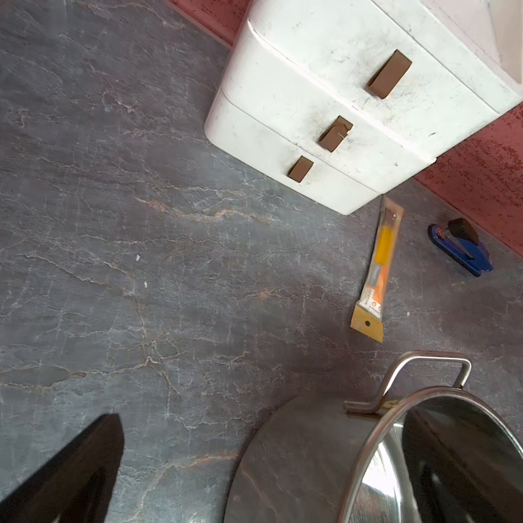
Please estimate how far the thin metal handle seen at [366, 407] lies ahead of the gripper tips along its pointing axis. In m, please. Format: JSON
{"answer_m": 0.097}
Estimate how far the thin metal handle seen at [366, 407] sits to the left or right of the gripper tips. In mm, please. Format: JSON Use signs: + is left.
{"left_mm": -83}
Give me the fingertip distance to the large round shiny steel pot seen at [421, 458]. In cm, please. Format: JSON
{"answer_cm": 4.8}
